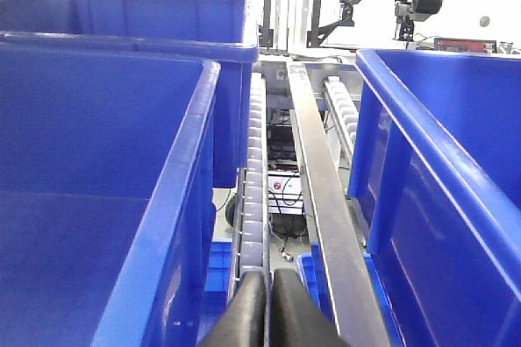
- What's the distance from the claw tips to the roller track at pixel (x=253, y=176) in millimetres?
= 446
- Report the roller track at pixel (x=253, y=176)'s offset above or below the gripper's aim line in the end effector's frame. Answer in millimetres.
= 117 down
